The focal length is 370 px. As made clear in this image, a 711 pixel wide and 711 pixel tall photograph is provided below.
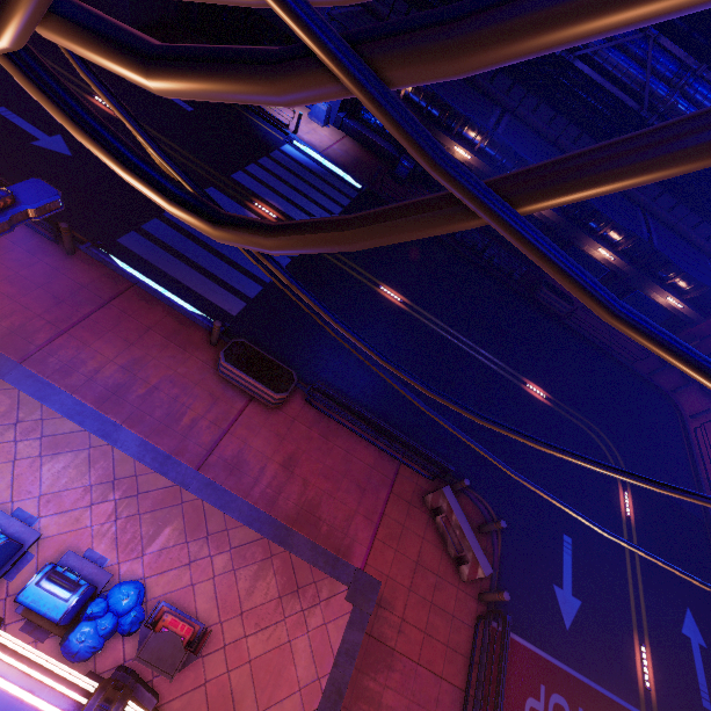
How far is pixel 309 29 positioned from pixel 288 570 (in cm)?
1012

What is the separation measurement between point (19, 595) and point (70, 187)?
40.6 feet

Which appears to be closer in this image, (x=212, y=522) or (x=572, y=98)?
(x=212, y=522)

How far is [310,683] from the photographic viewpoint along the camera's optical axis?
316 inches

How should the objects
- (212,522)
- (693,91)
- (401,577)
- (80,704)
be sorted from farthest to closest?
(693,91) > (401,577) > (212,522) > (80,704)

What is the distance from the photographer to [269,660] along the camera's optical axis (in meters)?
7.97

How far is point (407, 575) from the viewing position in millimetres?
10086

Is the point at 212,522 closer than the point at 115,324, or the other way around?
the point at 212,522

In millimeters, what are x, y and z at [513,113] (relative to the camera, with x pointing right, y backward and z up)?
(7974, -18749, 12256)

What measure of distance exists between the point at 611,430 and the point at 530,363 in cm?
496

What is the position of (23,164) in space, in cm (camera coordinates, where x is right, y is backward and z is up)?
(-1107, -1244, 638)

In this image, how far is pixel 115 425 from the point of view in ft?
30.1

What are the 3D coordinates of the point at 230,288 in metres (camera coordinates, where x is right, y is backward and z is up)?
(-4.42, -13.13, 2.37)

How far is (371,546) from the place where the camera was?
10.1 metres

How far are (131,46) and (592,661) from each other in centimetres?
1629

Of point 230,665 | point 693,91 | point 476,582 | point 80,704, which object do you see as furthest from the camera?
point 693,91

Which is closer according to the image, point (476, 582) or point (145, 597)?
point (145, 597)

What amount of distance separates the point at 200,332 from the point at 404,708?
36.2ft

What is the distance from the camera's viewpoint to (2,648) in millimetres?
3617

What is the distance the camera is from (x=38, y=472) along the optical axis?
8114 millimetres

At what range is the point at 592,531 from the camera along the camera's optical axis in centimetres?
1382

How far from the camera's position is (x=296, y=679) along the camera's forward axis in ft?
26.2

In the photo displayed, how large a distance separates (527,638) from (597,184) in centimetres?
1339
